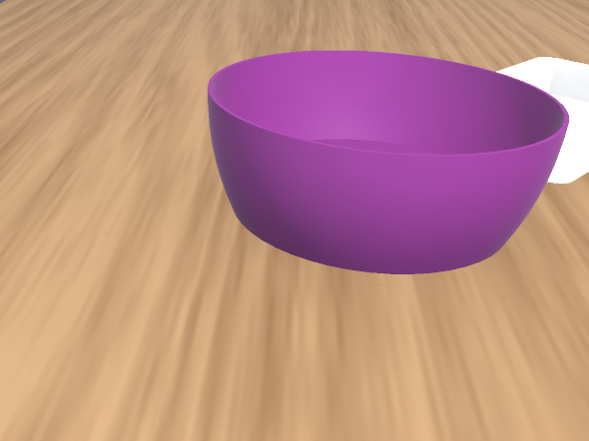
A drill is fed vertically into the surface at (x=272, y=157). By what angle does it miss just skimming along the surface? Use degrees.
5
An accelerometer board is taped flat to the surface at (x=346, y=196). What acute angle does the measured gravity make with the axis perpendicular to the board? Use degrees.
81
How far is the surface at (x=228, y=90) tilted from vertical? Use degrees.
5
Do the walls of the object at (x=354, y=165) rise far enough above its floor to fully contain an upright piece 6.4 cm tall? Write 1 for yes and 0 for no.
0
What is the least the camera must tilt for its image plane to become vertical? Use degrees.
26
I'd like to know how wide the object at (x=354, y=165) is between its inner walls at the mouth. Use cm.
12.1
